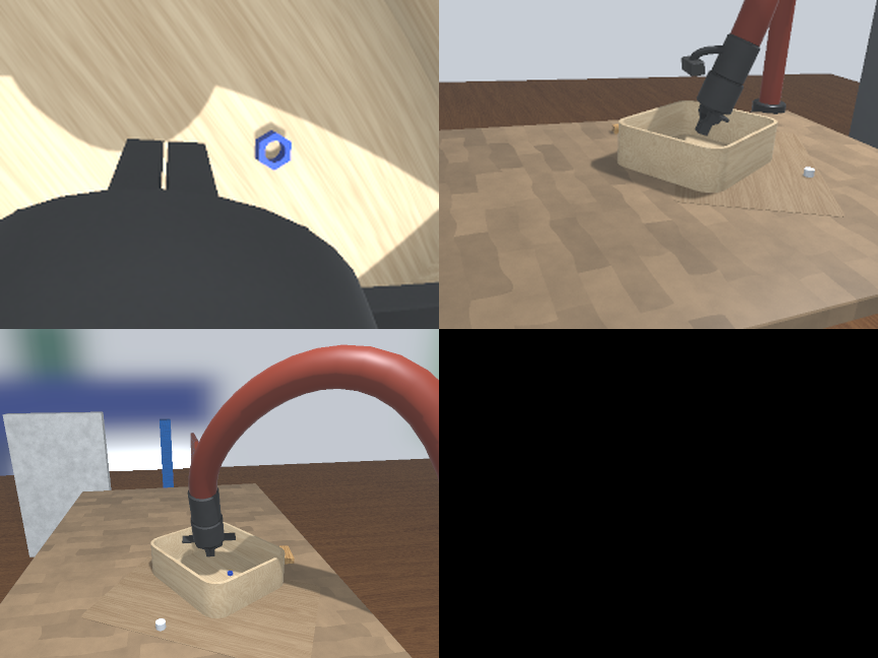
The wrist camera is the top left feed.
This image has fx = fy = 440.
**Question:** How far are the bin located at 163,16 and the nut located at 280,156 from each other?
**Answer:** Around 7.0 centimeters

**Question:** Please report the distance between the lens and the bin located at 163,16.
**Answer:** Around 15.7 centimeters

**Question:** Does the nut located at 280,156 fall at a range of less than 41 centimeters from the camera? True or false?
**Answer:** True

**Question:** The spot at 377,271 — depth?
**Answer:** Around 19.9 centimeters

